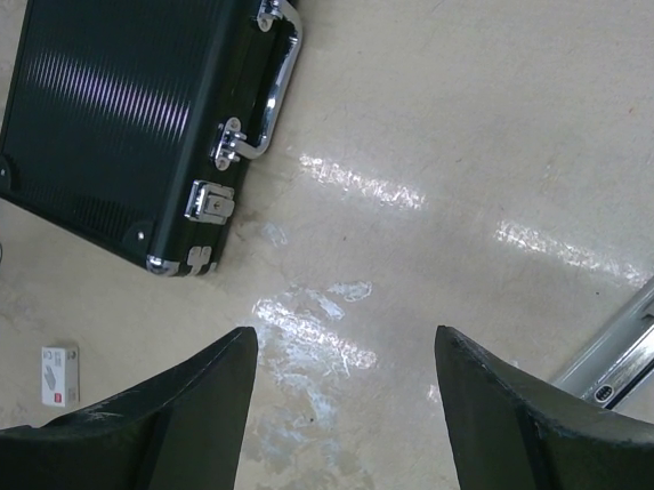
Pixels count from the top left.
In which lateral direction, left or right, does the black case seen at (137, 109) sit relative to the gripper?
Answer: The answer is left.
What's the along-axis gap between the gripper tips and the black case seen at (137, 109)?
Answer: Approximately 20.4 cm.
